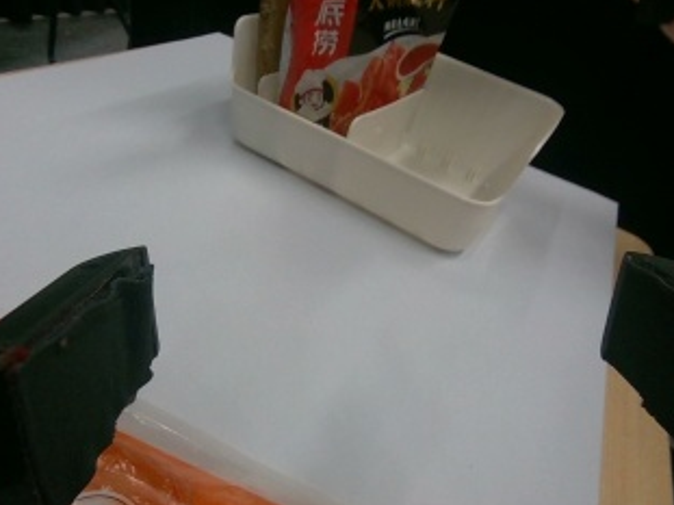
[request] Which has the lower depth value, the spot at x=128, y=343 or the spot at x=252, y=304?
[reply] the spot at x=128, y=343
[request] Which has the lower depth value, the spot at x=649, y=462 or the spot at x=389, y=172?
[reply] the spot at x=649, y=462
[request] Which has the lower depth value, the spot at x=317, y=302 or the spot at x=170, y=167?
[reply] the spot at x=317, y=302
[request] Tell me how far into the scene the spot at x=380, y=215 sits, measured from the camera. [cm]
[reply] around 34.3cm
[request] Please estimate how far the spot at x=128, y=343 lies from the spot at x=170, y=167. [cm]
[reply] around 28.6cm
